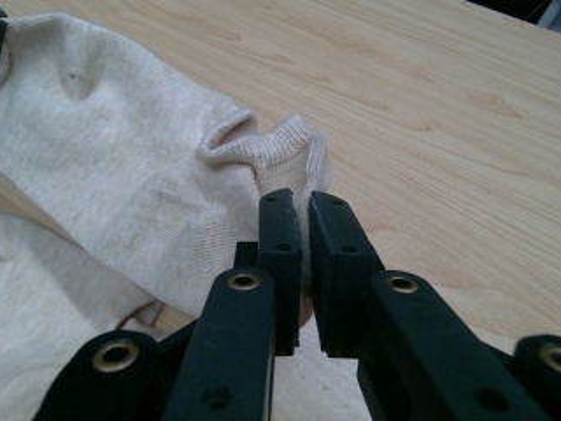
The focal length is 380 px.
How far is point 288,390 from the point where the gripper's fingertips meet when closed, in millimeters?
71

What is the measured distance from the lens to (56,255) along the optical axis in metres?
0.172

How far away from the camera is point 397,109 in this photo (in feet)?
0.887

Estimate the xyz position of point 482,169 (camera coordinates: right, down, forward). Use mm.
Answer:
(126, -26, 241)

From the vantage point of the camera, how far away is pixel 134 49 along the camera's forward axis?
14.3 cm

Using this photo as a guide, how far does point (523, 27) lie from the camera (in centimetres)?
37.9

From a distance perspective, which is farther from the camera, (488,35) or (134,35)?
(488,35)

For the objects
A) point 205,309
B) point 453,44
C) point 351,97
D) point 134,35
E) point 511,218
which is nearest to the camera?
point 205,309

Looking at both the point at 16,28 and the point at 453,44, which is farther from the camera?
the point at 453,44

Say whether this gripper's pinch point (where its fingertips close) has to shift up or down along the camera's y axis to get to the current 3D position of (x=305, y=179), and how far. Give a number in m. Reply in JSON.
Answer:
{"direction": "up", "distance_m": 0.018}

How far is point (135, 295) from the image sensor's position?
0.534ft

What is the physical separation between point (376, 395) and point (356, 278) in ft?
0.071

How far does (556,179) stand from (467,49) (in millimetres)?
153

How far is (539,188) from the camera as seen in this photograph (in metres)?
0.236

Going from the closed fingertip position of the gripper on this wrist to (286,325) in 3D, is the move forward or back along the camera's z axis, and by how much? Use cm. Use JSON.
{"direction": "back", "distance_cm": 3.3}

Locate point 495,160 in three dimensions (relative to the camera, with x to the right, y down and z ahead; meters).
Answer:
(0.138, -0.032, 0.247)

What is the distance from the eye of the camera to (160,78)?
142 millimetres

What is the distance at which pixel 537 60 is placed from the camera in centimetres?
33.8

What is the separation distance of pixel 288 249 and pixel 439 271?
0.136m

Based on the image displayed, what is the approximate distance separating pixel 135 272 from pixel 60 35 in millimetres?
98

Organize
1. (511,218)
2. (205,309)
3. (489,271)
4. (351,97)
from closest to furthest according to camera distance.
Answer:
(205,309)
(489,271)
(511,218)
(351,97)

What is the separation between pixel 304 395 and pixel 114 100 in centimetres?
13.5

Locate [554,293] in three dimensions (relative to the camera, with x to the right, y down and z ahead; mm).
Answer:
(134, 41, 189)

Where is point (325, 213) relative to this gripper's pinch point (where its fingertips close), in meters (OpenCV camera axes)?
(0.005, -0.008, -0.020)

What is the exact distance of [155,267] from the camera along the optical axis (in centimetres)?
10.7

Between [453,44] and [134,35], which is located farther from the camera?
[453,44]

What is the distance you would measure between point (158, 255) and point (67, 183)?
0.053 meters
